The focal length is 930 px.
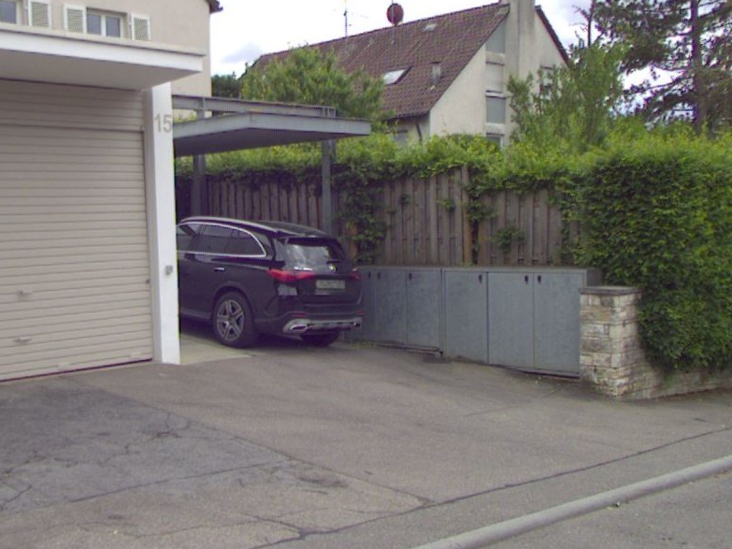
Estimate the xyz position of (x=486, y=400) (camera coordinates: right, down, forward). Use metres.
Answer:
(1.26, 1.32, 10.51)

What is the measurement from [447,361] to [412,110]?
24.4 metres

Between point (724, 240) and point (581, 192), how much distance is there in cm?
169

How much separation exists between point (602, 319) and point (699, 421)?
5.75ft

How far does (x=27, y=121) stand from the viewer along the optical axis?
926cm

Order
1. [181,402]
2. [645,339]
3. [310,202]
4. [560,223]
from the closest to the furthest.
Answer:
[181,402], [645,339], [560,223], [310,202]

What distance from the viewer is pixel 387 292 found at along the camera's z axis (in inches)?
534

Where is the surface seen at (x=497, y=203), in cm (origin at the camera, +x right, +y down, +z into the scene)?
(174, -94, 1336)

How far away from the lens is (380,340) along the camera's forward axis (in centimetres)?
1352

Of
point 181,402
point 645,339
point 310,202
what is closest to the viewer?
point 181,402

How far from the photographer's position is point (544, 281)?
39.4 feet

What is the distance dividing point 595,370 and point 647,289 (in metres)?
1.10

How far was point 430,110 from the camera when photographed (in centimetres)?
3599

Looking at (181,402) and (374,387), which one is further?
(374,387)

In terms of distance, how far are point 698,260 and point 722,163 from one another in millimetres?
1272

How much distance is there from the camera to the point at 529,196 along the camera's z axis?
42.8 ft

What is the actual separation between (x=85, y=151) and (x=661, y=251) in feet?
22.0

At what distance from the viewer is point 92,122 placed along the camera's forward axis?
32.3ft

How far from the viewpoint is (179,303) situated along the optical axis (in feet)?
42.4

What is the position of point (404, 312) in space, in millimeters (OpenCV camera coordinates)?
(491, 527, 13401)

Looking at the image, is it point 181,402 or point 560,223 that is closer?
point 181,402

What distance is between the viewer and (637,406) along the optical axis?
10.7m

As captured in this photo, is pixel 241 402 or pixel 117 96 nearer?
pixel 241 402
